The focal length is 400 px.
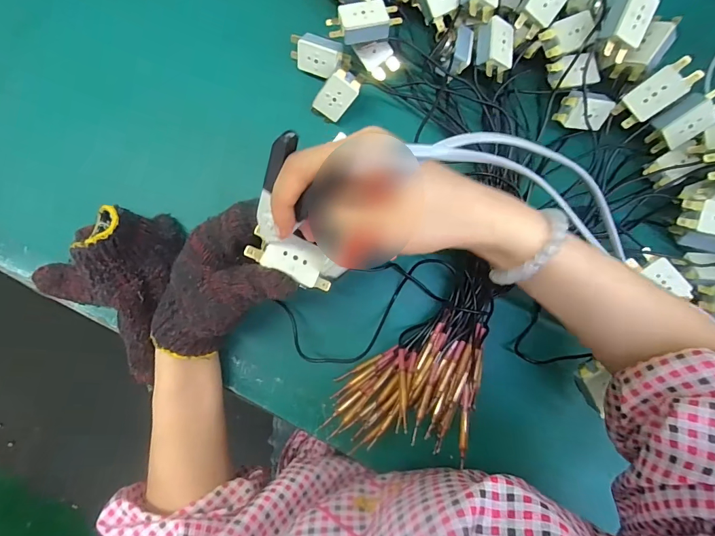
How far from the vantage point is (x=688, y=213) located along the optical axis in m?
0.338

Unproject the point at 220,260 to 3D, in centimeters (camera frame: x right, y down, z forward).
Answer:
(-9.4, -0.6, 27.2)

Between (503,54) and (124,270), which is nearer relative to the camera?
(124,270)

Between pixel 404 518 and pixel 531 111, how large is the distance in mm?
356

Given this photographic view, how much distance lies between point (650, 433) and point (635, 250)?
0.173m

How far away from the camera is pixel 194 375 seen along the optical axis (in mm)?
313

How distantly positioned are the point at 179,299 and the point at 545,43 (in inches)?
14.39

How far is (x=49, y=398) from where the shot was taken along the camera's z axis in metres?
1.063

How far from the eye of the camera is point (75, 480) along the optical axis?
1104 mm

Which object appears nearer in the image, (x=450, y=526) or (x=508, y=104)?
(x=450, y=526)

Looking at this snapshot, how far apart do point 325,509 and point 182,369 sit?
0.471 feet

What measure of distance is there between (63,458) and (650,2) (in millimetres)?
1482

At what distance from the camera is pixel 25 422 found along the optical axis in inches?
41.29

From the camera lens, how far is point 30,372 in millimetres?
1033

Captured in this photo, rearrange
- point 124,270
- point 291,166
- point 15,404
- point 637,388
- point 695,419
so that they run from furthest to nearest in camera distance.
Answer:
point 15,404 → point 124,270 → point 637,388 → point 695,419 → point 291,166

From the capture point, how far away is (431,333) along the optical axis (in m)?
0.346

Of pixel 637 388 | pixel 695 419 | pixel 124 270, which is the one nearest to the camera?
pixel 695 419

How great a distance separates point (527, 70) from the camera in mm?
361

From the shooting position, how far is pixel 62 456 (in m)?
1.091

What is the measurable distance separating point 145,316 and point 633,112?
440 mm

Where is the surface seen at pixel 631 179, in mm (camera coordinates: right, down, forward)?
(252, -83, 376)

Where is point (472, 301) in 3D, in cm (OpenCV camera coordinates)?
(9.5, 2.7, 34.2)

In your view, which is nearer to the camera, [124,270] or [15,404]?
[124,270]
